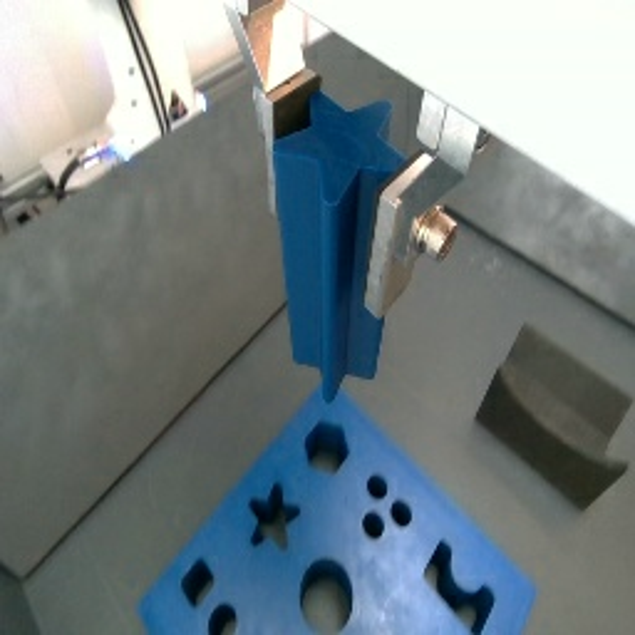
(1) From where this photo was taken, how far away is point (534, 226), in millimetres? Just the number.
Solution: 550
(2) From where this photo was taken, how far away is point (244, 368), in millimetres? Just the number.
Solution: 478
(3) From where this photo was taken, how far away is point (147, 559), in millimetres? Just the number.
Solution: 371
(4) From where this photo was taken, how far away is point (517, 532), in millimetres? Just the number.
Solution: 379
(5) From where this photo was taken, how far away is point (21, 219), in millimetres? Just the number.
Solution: 633
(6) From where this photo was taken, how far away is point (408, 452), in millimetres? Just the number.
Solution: 421
